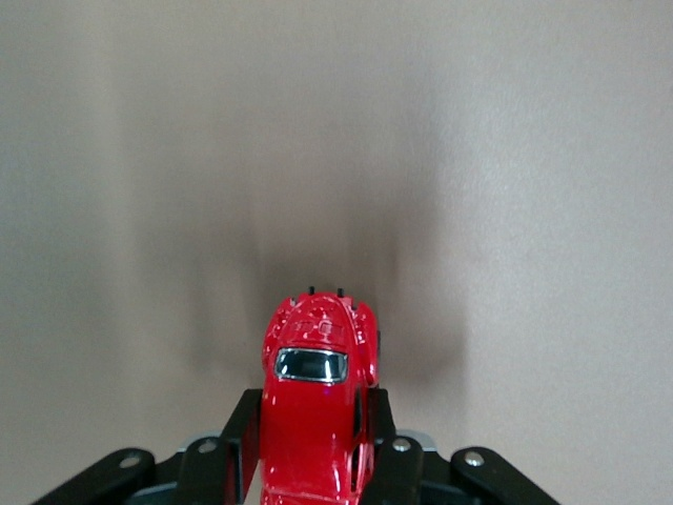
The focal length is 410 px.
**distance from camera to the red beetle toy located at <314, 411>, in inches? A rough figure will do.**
5 in

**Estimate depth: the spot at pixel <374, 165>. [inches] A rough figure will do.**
6 in

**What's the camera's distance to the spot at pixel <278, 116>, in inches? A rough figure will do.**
6 in

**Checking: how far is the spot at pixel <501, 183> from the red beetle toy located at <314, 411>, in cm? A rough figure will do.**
11 cm

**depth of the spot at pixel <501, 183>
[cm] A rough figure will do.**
16 cm

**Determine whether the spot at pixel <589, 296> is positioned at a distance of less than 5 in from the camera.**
nope

